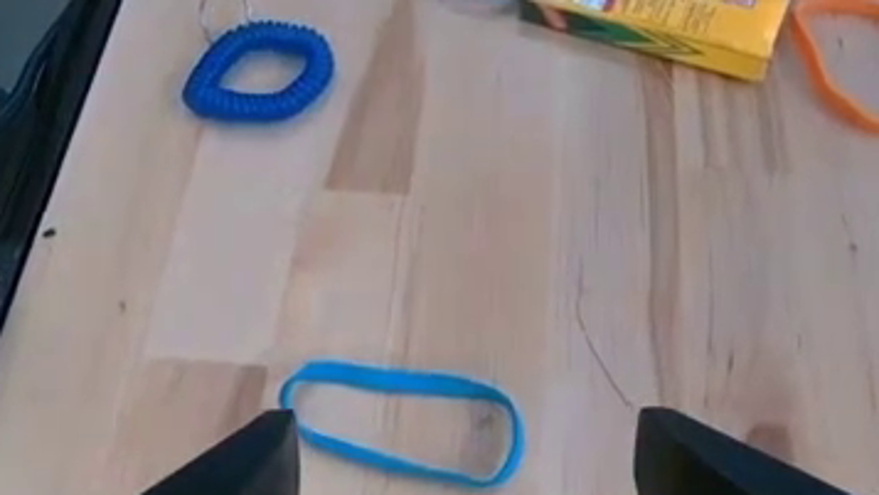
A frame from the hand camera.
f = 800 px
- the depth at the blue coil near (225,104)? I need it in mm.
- 300 millimeters
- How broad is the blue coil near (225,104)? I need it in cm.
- 5.4 centimeters
